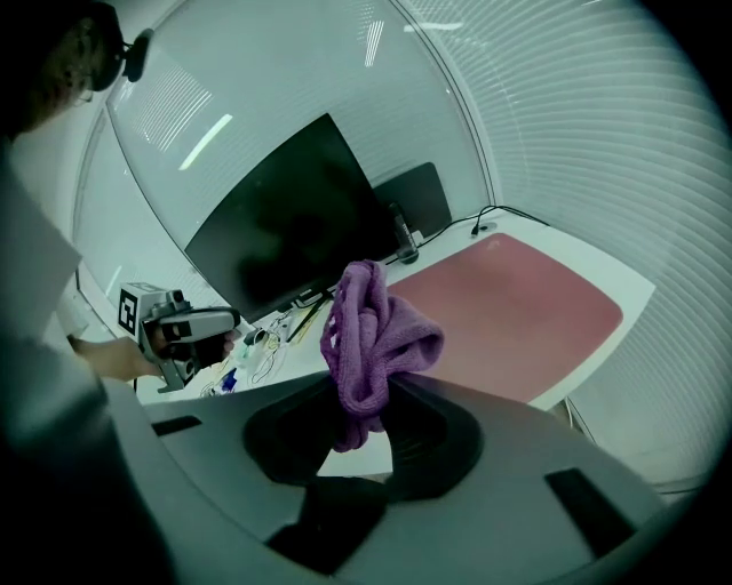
What's the range from the camera to the point at (x=384, y=391) (millimetres)? Answer in a sentence. -> I'd estimate 83 millimeters.
Estimate depth: the purple cloth located at (x=374, y=322). Give it in millimetres. Tell me briefly. -> Around 101 millimeters.
The point at (x=430, y=311) — depth (millimetres)? Answer in a sentence. -> It's 373 millimeters away.
The point at (x=252, y=322) and the point at (x=265, y=199): which one is nearer to the camera? Answer in a sentence. -> The point at (x=265, y=199) is closer to the camera.
How far back from the lens is the point at (x=268, y=304) (millimetres)? Answer in a sentence. -> It's roughly 543 millimeters from the lens.
